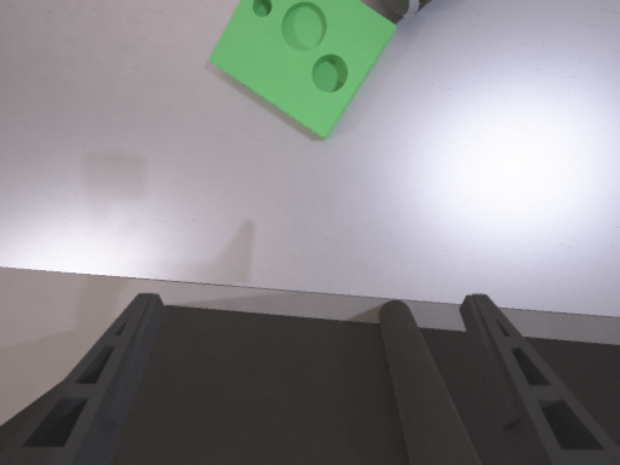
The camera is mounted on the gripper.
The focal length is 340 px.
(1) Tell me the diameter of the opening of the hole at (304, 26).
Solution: Approximately 0.035 m.
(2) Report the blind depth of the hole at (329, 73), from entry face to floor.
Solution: Approximately 0.016 m.
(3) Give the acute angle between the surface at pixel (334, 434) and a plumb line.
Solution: Approximately 0 deg.
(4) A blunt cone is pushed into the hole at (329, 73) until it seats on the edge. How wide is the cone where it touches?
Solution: Approximately 0.028 m.
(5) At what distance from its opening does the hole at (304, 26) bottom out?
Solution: Approximately 0.008 m.
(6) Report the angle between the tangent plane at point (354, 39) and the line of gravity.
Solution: Approximately 90 deg.
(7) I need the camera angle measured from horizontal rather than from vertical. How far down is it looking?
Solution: Approximately 78 deg.
